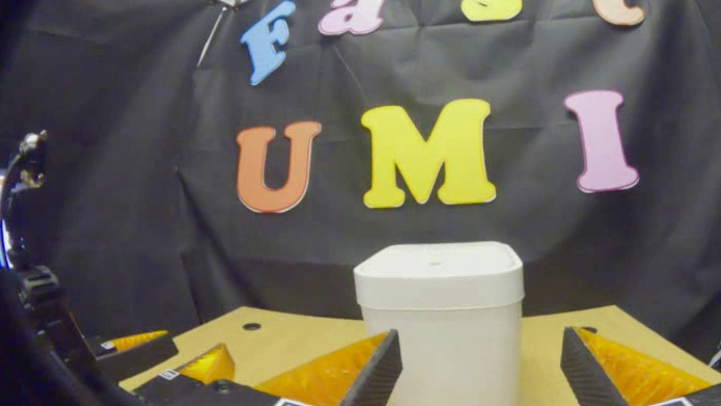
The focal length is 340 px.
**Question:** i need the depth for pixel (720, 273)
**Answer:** 460 mm

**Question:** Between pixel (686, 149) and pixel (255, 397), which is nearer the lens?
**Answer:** Pixel (255, 397)

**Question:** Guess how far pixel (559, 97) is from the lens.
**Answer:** 704 mm

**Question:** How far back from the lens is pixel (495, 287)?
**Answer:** 322 mm

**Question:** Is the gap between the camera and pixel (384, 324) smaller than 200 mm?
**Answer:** No

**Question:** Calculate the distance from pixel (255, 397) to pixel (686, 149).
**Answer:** 984 mm

